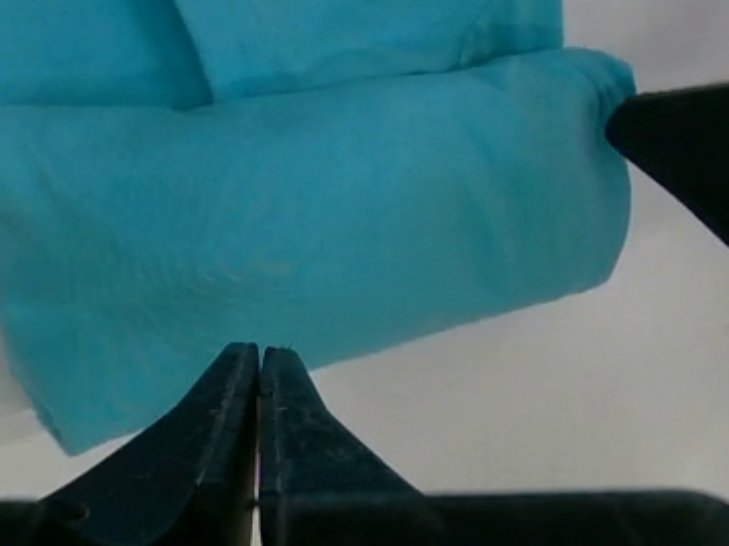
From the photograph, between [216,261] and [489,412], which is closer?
[216,261]

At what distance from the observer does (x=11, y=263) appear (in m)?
0.179

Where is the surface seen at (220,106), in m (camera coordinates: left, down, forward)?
(0.038, -0.044, 0.208)

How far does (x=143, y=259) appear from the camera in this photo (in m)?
0.188

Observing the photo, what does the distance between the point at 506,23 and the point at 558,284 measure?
0.087m

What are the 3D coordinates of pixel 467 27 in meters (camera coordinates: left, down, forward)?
(-0.032, -0.078, 0.257)

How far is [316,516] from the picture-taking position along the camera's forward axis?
0.112 feet

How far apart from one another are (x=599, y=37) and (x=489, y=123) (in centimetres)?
10.5

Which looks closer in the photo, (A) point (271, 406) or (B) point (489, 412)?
(A) point (271, 406)

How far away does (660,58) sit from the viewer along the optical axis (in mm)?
333

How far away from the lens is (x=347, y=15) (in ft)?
0.759

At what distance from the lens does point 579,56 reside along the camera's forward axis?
25.3 cm

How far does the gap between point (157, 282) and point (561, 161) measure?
5.11 inches

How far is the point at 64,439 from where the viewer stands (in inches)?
7.77

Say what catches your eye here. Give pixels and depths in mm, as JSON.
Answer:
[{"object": "thick roll", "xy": [306, 231], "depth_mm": 207}]

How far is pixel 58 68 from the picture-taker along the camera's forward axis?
8.04 inches

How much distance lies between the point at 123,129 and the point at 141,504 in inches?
5.27

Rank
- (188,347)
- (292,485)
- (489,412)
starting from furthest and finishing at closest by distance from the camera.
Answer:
(489,412) → (188,347) → (292,485)
